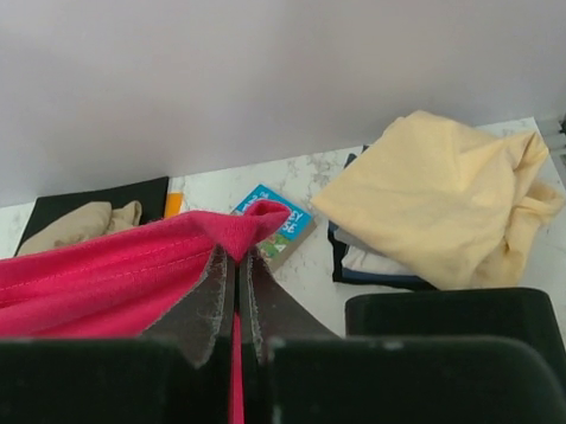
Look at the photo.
| the surface at x=355, y=153 rearward offset from the pale peach-cream shirt located at x=449, y=193 | 213 mm |
| distance from camera to the surface at x=540, y=275 | 644 mm |
| z offset the surface at x=52, y=119 from the hem located at x=236, y=255 | 629 mm |
| the surface at x=170, y=6/the surface at x=121, y=257 farther from lens | The surface at x=170, y=6 |
